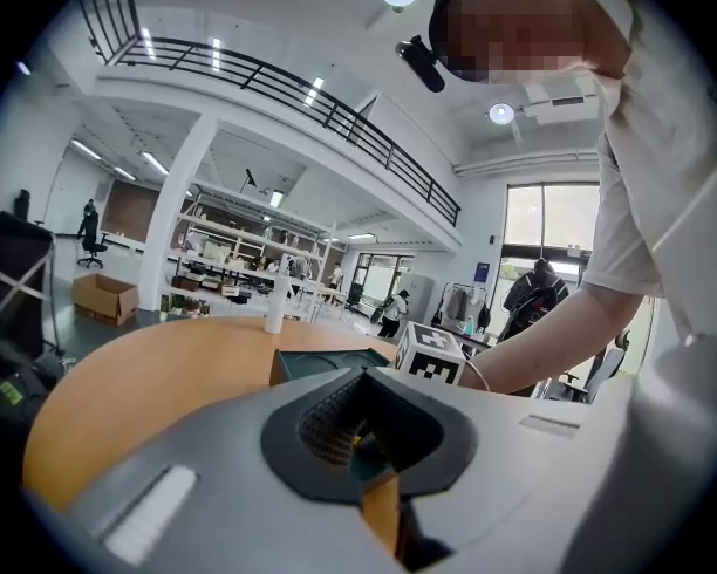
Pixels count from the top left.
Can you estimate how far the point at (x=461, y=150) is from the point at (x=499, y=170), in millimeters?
Around 1316 mm.
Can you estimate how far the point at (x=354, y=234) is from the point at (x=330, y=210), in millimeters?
Around 1289 mm.
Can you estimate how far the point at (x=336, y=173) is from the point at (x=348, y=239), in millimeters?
Around 3552 mm.
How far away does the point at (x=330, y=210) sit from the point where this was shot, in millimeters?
Around 4277 mm.
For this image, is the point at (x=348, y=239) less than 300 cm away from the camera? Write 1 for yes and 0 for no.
0
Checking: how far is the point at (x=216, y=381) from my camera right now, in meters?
Around 0.269 m.
